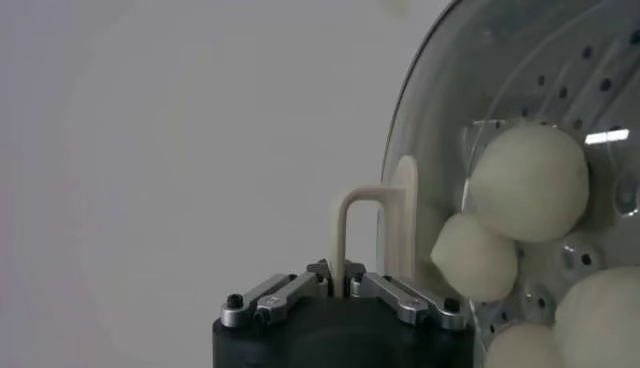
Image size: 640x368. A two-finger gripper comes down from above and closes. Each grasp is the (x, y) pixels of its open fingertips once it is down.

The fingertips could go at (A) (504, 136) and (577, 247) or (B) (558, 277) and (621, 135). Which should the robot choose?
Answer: A

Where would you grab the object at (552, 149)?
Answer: [[511, 242], [555, 119]]

